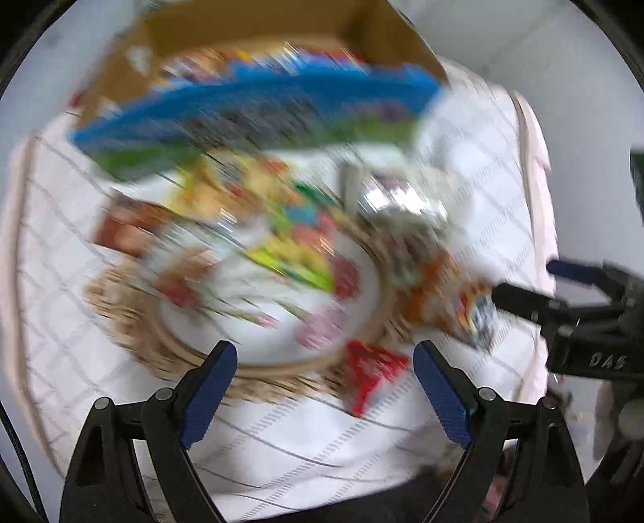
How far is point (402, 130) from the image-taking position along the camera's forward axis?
223 millimetres

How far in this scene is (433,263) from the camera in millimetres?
225

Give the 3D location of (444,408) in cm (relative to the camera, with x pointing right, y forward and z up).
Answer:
(4.5, 7.6, -5.0)

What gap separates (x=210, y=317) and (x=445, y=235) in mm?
237

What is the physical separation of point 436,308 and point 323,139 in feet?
0.662

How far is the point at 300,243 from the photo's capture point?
0.213 m

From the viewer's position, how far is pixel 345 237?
0.220 m

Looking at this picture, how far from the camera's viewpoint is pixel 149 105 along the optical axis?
11.4 cm

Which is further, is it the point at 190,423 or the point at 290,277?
the point at 290,277

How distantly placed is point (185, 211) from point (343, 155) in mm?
164

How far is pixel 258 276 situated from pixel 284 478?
193 mm

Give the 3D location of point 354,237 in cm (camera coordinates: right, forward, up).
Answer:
(2.6, 22.1, 3.6)

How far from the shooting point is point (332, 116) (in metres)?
0.193

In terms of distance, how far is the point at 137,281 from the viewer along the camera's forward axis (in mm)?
179

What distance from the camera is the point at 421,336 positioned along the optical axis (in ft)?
0.687

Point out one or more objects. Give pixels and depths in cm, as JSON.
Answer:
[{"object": "red packet", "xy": [370, 369], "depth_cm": 19.4}, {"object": "silvery packet", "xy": [398, 200], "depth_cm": 22.9}, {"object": "orange snack box", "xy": [450, 297], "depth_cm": 22.0}]

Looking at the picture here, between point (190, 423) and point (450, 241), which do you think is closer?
point (190, 423)

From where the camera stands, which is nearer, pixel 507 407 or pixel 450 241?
pixel 507 407
